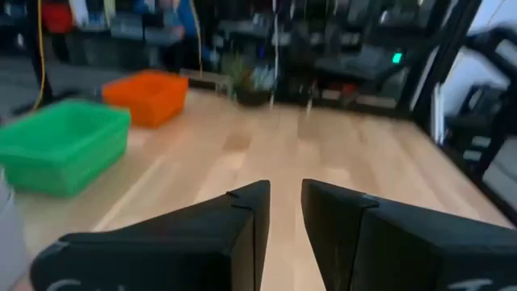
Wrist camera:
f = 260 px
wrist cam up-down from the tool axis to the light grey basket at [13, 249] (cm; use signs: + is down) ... 11.1
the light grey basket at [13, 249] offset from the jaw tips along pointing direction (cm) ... 9.3
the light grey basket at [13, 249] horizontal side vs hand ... left
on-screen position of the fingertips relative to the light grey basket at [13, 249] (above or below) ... above
